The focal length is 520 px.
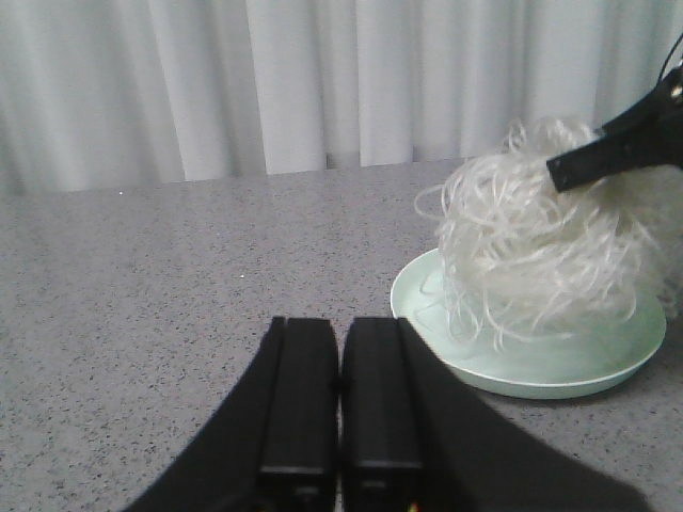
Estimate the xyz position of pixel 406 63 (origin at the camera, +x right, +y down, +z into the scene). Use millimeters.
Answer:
(83, -221, 688)

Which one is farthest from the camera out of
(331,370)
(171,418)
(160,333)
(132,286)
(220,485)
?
(132,286)

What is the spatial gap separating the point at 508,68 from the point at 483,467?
721mm

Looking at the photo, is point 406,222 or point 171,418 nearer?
point 171,418

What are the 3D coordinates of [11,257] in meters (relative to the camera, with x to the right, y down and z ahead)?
(-0.352, 0.027, 0.562)

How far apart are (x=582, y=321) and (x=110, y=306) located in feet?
1.22

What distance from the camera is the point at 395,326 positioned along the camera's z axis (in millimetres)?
110

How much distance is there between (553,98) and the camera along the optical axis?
0.71m

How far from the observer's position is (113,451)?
1.018 ft

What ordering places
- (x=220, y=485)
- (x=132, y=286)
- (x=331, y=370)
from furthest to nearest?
(x=132, y=286) → (x=331, y=370) → (x=220, y=485)

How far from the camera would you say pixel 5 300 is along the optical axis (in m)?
0.48

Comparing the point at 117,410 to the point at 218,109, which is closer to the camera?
the point at 117,410

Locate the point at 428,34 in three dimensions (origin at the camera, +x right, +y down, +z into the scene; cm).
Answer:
(11.3, -25.8, 68.8)

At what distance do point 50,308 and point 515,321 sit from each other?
387mm

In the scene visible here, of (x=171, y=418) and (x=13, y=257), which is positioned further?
(x=13, y=257)

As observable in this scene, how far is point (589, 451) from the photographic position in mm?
282

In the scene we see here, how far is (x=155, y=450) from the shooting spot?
30.8 centimetres

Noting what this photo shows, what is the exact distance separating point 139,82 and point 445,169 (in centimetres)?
42.2

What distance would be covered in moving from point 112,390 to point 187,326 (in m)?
0.08

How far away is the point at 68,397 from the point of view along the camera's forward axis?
0.35 metres

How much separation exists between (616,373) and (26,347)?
0.42 meters

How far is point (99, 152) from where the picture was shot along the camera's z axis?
0.73 m

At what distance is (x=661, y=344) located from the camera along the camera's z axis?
1.050 ft
